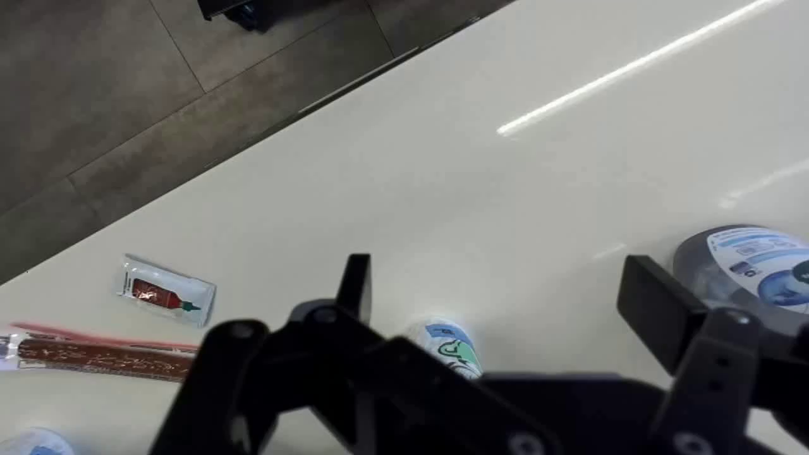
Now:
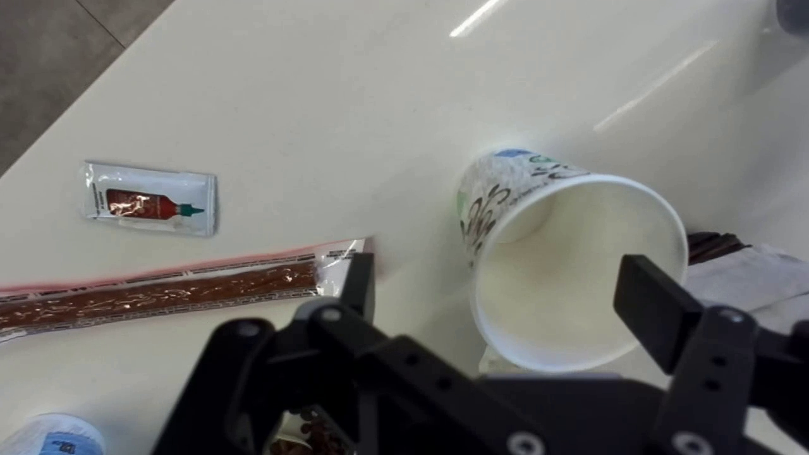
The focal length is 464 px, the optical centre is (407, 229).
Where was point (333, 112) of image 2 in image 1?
[313, 262]
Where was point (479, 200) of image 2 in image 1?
hidden
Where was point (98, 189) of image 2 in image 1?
[129, 276]
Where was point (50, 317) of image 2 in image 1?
[65, 359]
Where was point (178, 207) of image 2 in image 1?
[182, 303]
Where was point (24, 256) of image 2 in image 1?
[63, 308]
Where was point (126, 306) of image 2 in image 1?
[123, 365]
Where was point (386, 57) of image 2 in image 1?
[360, 235]
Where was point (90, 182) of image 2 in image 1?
[125, 270]
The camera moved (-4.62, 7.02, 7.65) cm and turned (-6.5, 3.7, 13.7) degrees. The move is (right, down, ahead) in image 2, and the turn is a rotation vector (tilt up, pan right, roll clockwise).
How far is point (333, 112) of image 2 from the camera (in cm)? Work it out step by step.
Same point in image 1: (313, 262)
Lens distortion: small
With the camera's turn undone = (313, 262) rotated by (6.5, -3.7, -13.7) degrees = (286, 235)
Parallax in y = 235 - 112 = 123 px
Pixels from centre = 235 - 229 = 6 px
Depth = (focal length * move down - pixels from centre * move ahead) / parallax = (464 * 7.02 - 6 * 7.65) / 123 = (3257.28 - 45.9) / 123 = 3211.38 / 123 = 26.1 cm
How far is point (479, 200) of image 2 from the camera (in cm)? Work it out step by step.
Same point in image 1: hidden, so can't triangulate
Depth by eye ≈ 22.0 cm
